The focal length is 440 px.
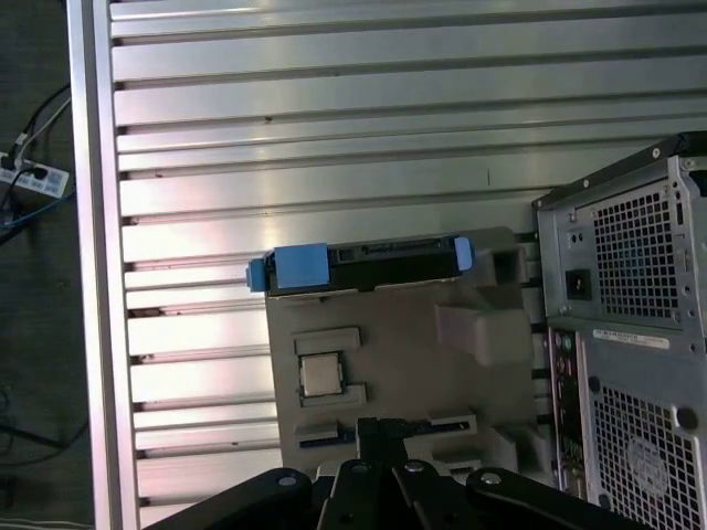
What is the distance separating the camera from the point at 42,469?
1.169 metres

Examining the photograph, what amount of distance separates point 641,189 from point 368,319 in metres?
0.213

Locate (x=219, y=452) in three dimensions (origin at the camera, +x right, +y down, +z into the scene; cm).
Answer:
(-11.2, 15.5, 37.2)

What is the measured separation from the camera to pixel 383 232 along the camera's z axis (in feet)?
1.251

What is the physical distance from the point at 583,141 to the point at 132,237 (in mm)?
408

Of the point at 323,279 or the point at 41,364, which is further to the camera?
the point at 41,364

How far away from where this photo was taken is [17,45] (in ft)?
4.017

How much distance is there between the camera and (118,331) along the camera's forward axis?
0.372 m

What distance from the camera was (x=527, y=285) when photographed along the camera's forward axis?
1.252 feet

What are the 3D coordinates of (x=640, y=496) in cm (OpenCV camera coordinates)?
(17.8, 14.0, 26.7)

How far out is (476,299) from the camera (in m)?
0.374

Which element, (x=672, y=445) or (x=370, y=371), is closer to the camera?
(x=672, y=445)

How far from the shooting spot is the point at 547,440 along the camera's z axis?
0.376 meters

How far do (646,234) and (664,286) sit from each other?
3.5 cm

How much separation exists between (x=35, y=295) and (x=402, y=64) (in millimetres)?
1230

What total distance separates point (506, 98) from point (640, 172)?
171mm

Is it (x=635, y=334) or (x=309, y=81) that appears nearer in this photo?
(x=635, y=334)

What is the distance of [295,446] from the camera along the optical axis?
34.2cm

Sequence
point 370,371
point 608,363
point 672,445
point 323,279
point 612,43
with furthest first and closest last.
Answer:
point 612,43 > point 370,371 > point 608,363 > point 672,445 > point 323,279

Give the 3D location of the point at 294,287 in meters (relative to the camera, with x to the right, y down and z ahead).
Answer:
(-0.028, 0.009, 0.218)

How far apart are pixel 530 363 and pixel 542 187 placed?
0.155 meters

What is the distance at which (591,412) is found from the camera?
31.2 cm

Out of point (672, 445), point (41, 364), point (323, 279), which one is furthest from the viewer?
point (41, 364)
